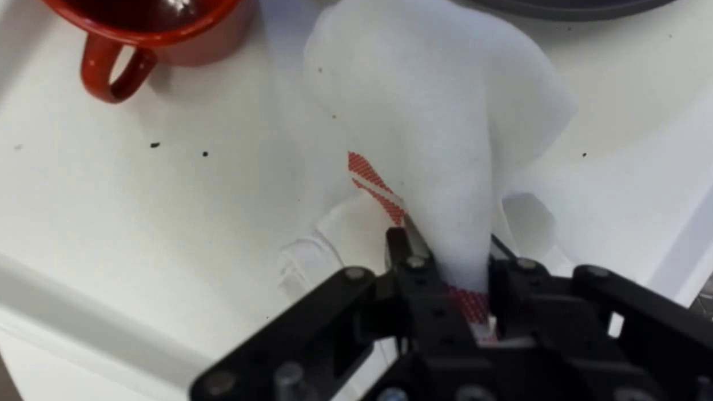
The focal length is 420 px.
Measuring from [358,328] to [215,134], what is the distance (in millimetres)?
174

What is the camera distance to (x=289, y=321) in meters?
0.100

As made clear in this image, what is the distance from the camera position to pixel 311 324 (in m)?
0.099

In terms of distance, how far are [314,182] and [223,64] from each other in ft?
0.284

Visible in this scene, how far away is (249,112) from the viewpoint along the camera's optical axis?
25.2cm

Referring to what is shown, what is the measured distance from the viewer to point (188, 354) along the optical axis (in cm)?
27.0

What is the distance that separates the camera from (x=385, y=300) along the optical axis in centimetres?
11.9

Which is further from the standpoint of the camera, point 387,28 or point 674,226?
point 674,226

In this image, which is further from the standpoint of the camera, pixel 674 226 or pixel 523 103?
pixel 674 226

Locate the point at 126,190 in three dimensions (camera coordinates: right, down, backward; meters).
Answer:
(-0.135, -0.006, -0.247)

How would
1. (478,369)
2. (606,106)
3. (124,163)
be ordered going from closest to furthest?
(478,369) → (124,163) → (606,106)

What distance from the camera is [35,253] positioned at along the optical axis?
0.802ft

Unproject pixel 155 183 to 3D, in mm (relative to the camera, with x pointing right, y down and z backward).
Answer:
(-119, -10, -249)

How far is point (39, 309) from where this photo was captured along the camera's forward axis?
0.237 m

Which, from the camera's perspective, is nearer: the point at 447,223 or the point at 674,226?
the point at 447,223

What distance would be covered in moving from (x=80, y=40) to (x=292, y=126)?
12.3 centimetres

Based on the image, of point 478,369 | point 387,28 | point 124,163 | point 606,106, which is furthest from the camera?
point 606,106

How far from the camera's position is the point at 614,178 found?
291mm

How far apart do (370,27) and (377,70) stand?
0.014m

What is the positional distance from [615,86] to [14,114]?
0.365 metres

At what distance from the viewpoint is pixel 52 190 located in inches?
9.47

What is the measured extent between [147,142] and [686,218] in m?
0.372

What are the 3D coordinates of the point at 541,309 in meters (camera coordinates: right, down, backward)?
(0.044, 0.026, -0.100)
